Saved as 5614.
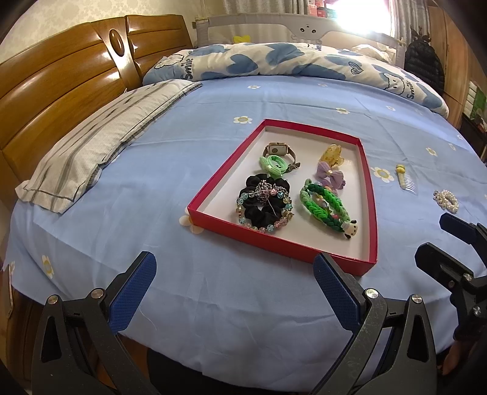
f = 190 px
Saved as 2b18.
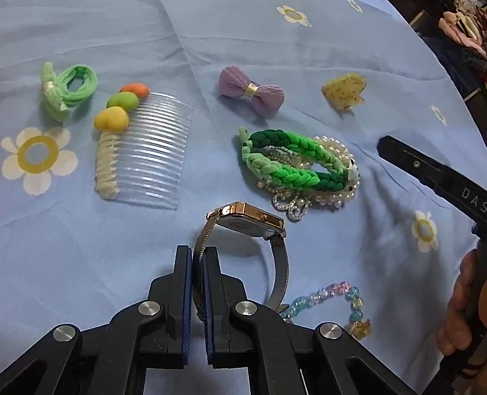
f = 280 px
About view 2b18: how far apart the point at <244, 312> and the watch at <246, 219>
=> 5.9 centimeters
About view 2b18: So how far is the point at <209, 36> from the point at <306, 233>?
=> 18.5 centimeters
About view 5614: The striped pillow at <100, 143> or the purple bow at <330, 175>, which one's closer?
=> the purple bow
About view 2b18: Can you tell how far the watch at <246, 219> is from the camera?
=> 13.3 centimeters
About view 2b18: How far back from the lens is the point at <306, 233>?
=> 17.9 centimeters
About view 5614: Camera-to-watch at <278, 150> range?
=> 31.3 centimeters
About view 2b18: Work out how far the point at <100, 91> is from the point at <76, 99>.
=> 2.8 centimeters
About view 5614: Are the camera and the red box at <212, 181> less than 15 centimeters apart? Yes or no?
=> no
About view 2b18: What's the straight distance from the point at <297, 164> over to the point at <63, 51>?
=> 19.1 centimeters
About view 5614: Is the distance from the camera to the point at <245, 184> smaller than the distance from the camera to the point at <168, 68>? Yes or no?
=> yes
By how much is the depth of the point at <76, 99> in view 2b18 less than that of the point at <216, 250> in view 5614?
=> 7.0 centimeters
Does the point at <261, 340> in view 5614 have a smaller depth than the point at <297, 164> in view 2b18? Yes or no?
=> yes
